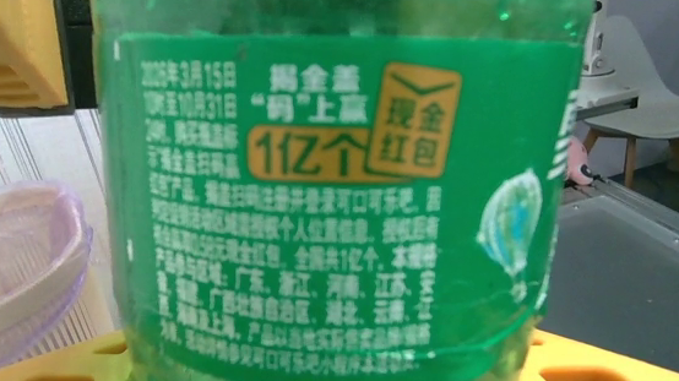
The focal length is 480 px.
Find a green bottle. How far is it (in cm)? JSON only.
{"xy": [341, 54], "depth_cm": 4.5}
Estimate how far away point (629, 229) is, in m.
0.76
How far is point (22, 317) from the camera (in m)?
0.32
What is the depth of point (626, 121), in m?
1.95
